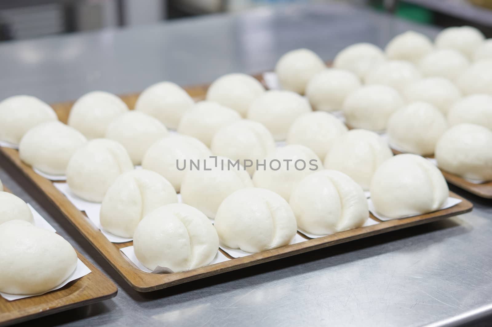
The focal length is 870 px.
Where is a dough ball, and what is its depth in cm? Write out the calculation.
Pixel: (176, 239)
Edges: (133, 239), (218, 239)
Apparent size = 218 − 133 = 85 px
Real size ≈ 7.8 cm
Distance from the camera = focal length × real size ÷ apparent size = 870 × 7.8 ÷ 85 = 79.8 cm
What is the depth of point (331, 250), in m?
0.87
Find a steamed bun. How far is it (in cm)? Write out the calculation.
Pixel: (255, 221)
Edges: (216, 219), (295, 222)
Apparent size = √((295 − 216)² + (222 − 219)²) = 79 px
Real size ≈ 7.6 cm
Distance from the camera = focal length × real size ÷ apparent size = 870 × 7.6 ÷ 79 = 83.7 cm
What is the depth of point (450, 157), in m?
1.00
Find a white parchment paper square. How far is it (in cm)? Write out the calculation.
Pixel: (143, 268)
Edges: (119, 249), (230, 259)
Apparent size = √((230 − 119)² + (259 − 249)²) = 111 px
Real size ≈ 10.6 cm
Distance from the camera = focal length × real size ÷ apparent size = 870 × 10.6 ÷ 111 = 83.1 cm
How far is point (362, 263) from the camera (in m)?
0.85
